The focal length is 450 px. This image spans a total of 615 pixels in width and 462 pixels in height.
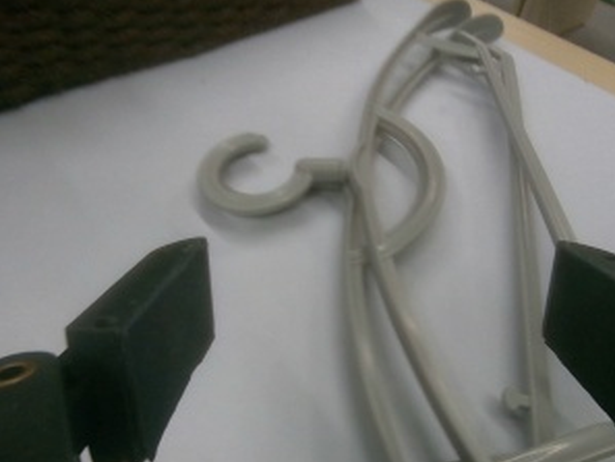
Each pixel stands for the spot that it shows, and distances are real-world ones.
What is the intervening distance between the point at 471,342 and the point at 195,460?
0.407ft

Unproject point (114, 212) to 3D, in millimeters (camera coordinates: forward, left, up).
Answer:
(250, 104, 10)

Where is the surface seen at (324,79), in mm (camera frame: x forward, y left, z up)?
(339, -13, 114)

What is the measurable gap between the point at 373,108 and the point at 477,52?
10.8 cm

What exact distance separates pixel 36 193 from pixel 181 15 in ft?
0.549

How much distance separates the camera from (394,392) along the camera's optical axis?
0.603 ft

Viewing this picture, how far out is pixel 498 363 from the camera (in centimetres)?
19.1

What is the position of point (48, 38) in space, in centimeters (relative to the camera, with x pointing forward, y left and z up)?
(29.6, 16.4, 12.3)

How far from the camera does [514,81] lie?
311mm

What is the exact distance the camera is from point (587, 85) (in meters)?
0.339

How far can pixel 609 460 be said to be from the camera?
16.3 cm

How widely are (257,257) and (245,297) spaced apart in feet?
0.077

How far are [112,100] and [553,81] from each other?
0.330 metres

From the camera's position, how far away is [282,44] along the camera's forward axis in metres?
0.374

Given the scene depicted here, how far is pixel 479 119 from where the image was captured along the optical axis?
1.010ft

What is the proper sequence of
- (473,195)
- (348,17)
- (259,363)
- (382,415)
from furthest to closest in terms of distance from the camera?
(348,17), (473,195), (259,363), (382,415)

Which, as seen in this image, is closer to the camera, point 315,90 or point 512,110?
point 512,110

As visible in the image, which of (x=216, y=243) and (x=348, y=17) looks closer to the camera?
(x=216, y=243)

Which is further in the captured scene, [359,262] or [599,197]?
[599,197]

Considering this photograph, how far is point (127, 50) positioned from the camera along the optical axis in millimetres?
328

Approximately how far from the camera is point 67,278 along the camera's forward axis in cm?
22.2

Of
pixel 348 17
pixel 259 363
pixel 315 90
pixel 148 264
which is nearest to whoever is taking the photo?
pixel 148 264

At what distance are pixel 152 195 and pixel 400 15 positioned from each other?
0.969 feet
